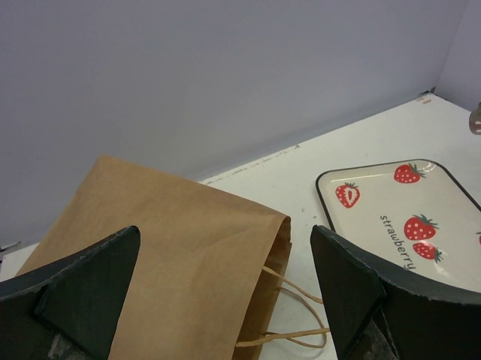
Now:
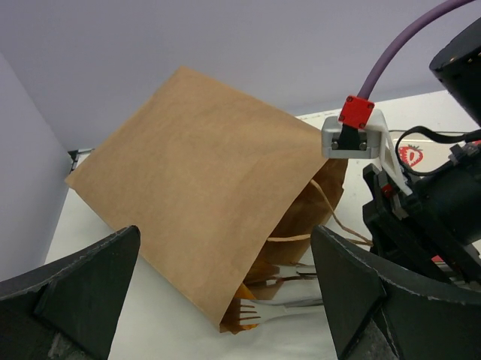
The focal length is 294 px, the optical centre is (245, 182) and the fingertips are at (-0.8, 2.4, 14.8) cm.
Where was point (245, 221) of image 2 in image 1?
[208, 327]
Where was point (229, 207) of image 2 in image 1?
[188, 312]
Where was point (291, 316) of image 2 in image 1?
out of view
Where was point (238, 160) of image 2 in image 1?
[185, 257]
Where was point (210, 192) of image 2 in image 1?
[164, 299]
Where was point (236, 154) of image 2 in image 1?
[181, 251]
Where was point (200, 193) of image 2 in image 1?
[153, 303]
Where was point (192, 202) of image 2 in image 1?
[146, 317]
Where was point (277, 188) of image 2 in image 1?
[232, 282]
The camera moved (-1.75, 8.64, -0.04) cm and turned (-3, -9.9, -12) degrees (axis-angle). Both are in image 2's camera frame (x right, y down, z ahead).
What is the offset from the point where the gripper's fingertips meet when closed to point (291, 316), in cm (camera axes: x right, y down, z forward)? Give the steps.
Match in image 1: out of view, so can't triangulate
Estimated depth ≈ 36.6 cm
Right of the camera = (x − centre x) × depth / focal length = (291 − 245) × 36.6 / 294 = 5.7 cm
Down from the camera = (y − centre y) × depth / focal length = (316 − 182) × 36.6 / 294 = 16.7 cm
Offset = (right, down, depth) − fingertips = (5.7, 16.7, 36.6) − (-0.8, 2.4, 14.8) = (6.5, 14.3, 21.8) cm
Is that point where the fingertips would close? no
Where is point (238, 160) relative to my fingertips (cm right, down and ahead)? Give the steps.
Match in image 1: (185, 257)
Lens distortion: small
Corrected for the turn = (185, 257) rotated by (3, 9.9, 12) degrees = (225, 231)
Shift in y = 231 − 160 = 71 px
Pixels from centre = 231 − 182 = 49 px
Depth = (focal length × move down − pixels from centre × move ahead) / shift = (294 × 8.64 − 49 × (-0.04)) / 71 = (2540.16 − (-1.96)) / 71 = 2542.12 / 71 = 35.8 cm
Right of the camera = (x − centre x) × depth / focal length = (238 − 245) × 35.8 / 294 = -0.9 cm
Down from the camera = (y − centre y) × depth / focal length = (160 − 182) × 35.8 / 294 = -2.7 cm
Offset = (right, down, depth) − fingertips = (-0.9, -2.7, 35.8) − (-0.8, 2.4, 14.8) = (-0.1, -5.1, 21.0) cm
Is that point where the fingertips would close? no
